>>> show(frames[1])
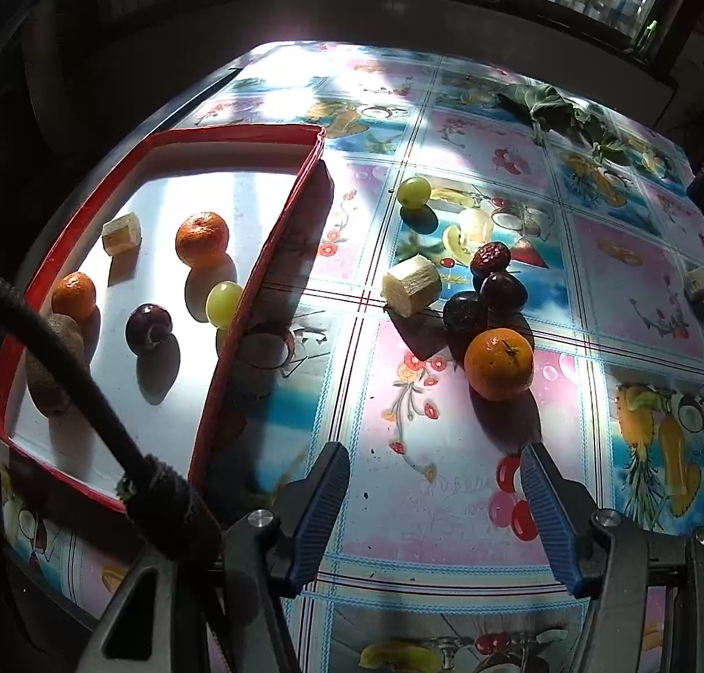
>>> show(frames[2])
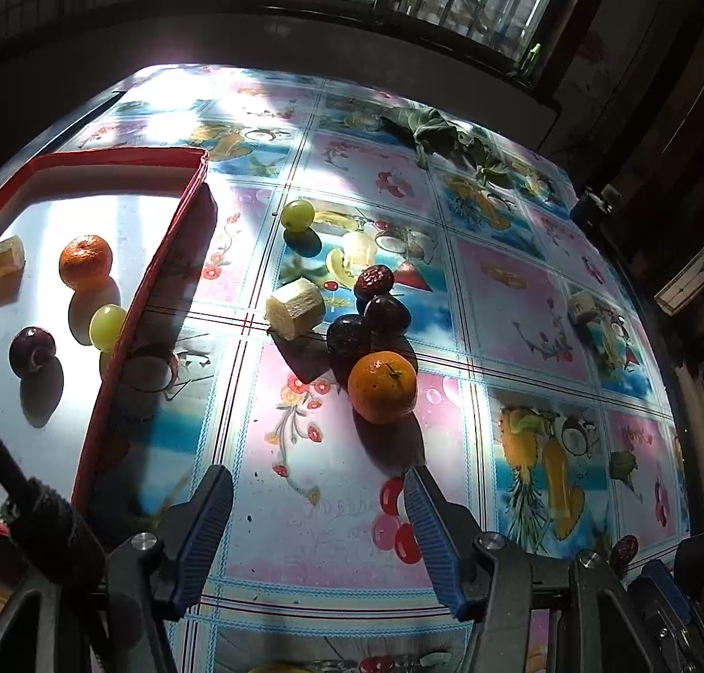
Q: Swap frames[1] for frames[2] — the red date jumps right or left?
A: left
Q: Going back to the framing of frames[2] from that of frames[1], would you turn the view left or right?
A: right
